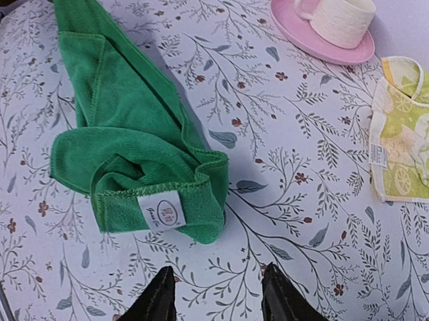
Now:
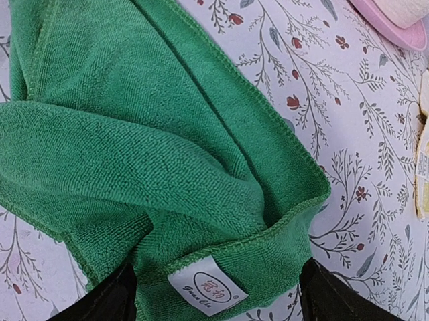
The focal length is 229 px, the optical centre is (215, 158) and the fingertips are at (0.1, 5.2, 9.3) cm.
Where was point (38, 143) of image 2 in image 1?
[98, 142]
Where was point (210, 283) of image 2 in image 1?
[168, 210]
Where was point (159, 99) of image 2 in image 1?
[153, 126]
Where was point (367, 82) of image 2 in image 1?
[305, 99]
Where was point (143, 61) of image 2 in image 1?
[145, 109]
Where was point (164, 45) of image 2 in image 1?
[156, 99]
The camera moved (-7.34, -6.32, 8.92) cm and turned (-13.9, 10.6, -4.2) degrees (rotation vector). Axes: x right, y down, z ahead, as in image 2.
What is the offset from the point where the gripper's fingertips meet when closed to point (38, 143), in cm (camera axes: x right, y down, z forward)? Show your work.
Same point in image 1: (98, 142)
Lens distortion: significant, but it mostly cancels in the depth
Without the rotation = (98, 142) rotated by (13.9, -10.6, 4.2) degrees = (33, 66)
Parallax in y = 66 - 143 = -77 px
Pixels from centre = 66 - 158 = -92 px
Depth = (focal length * move down - pixels from centre * move ahead) / parallax = (229 * (-6.32) - (-92) * 8.92) / (-77) = (-1447.28 - (-820.64)) / (-77) = -626.64 / (-77) = 8.1 cm
Right of the camera ≈ -7.9 cm
Down from the camera ≈ -0.7 cm
Offset = (right, down, depth) - fingertips = (-7.9, -0.7, 8.1) - (0.1, 5.2, 9.3) = (-8.0, -5.9, -1.2) cm
Would closing now pinch that exact spot? no
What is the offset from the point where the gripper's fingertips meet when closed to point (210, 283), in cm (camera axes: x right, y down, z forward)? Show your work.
Same point in image 1: (168, 210)
Lens distortion: too large to triangulate
Estimated depth ≈ 9.6 cm
Right of the camera ≈ -0.2 cm
Down from the camera ≈ 5.8 cm
Offset = (right, down, depth) - fingertips = (-0.2, 5.8, 9.6) - (0.1, 5.2, 9.3) = (-0.3, 0.6, 0.3) cm
Would closing now pinch that exact spot? yes
